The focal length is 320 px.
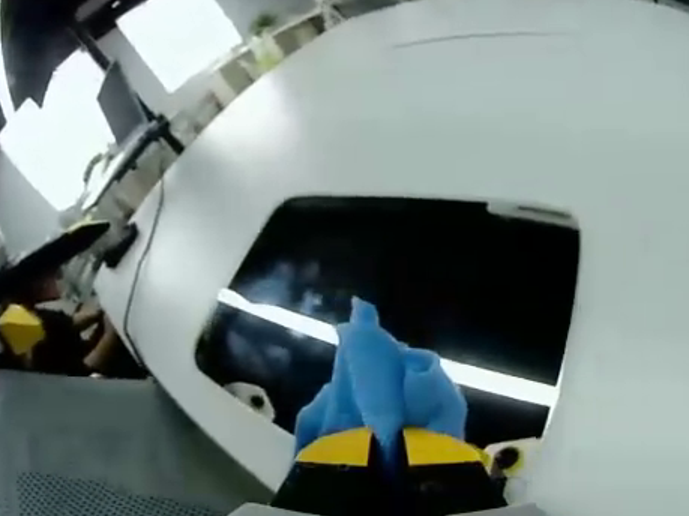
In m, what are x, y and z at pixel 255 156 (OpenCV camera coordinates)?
(-0.117, -0.133, 0.390)

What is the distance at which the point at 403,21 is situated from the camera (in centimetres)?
59.6

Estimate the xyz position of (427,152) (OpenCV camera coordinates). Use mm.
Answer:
(63, -84, 234)

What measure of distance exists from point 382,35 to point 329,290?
2.071ft

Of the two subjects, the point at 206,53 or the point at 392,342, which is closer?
the point at 392,342

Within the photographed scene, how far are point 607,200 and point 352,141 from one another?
22.7 cm

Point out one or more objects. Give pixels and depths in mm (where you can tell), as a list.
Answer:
- dark rectangular mirror (401,288)
- blue cleaning cloth (379,386): 107 mm

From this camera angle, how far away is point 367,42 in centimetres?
56.3

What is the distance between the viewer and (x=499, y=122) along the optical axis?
0.221m

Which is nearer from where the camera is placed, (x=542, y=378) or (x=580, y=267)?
(x=542, y=378)

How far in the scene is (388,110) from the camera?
30.7 centimetres

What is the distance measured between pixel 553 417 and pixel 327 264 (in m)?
0.155

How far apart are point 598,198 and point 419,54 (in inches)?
14.34

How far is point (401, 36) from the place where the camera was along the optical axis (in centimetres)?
49.7

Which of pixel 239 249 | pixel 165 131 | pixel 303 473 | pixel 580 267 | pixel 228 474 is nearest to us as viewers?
pixel 303 473

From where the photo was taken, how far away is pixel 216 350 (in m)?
0.207

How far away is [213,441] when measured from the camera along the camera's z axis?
16.8 cm

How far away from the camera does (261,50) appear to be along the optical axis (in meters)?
3.391
